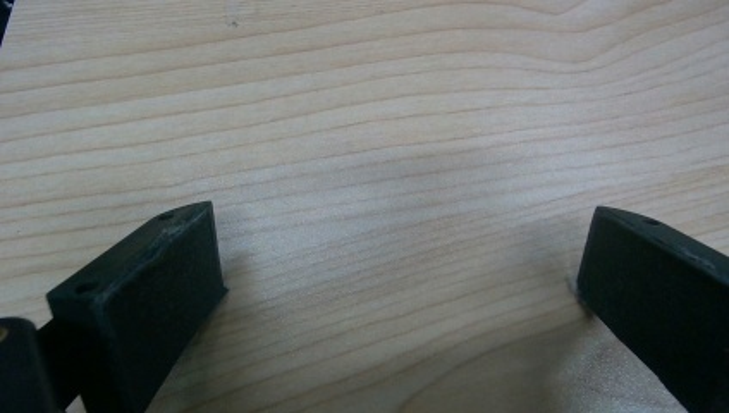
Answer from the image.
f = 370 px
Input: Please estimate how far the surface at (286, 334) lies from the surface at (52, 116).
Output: 0.121 metres
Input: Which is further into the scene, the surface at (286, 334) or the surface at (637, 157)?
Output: the surface at (637, 157)
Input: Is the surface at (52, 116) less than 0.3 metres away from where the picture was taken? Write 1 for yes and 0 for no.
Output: 1
